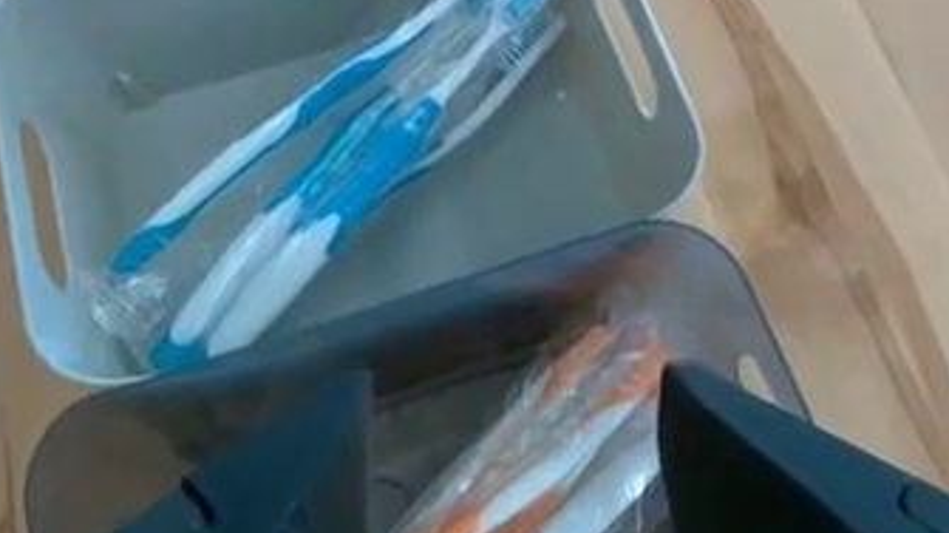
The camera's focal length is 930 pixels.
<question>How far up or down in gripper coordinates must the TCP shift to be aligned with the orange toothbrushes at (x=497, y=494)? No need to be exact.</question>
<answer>down: 10 centimetres</answer>
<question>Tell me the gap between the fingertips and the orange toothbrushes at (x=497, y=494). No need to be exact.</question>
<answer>about 16 centimetres</answer>
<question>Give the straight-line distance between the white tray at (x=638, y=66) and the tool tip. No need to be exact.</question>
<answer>about 21 centimetres</answer>
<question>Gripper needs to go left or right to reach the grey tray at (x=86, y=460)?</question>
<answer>left</answer>
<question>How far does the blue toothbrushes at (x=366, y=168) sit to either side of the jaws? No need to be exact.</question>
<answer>left: 4 centimetres</answer>
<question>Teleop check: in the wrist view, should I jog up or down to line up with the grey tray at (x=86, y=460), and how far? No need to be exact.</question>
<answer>down: 8 centimetres</answer>
